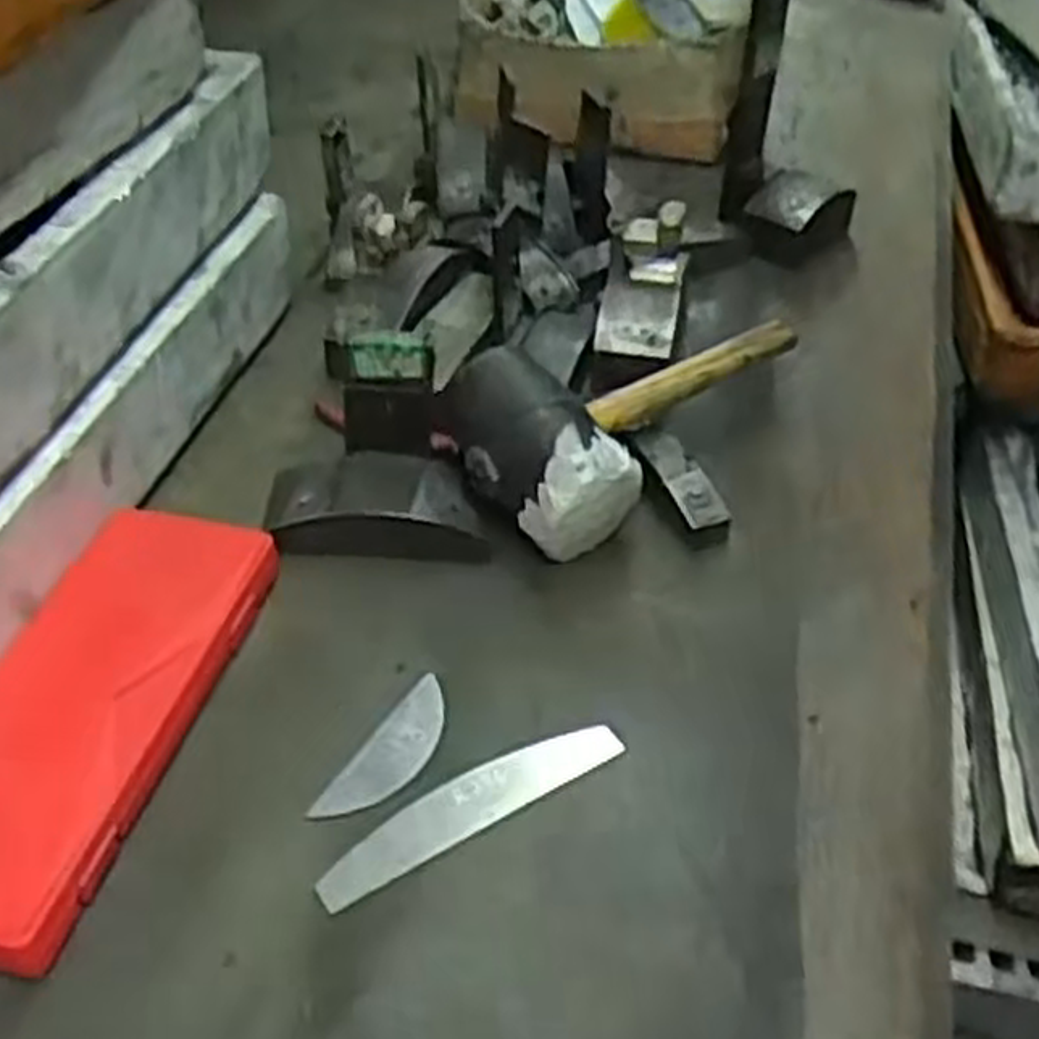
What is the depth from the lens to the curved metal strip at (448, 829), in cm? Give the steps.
Edges: (314, 892), (608, 726)
True size parallel to the image plane ~ 15.4 cm
Size in the image = sqrt((608 - 314)**2 + (892 - 726)**2) = 338 px
Focal length ~ 1240 px
Depth = focal length * true size / size in the image = 1240 * 15.4 / 338 = 56.5 cm
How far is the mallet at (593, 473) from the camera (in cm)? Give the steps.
Edges: (773, 321), (546, 559)
True size parallel to the image plane ~ 19.8 cm
Size in the image = sqrt((773 - 546)**2 + (559 - 321)**2) = 329 px
Depth = focal length * true size / size in the image = 1240 * 19.8 / 329 = 74.6 cm
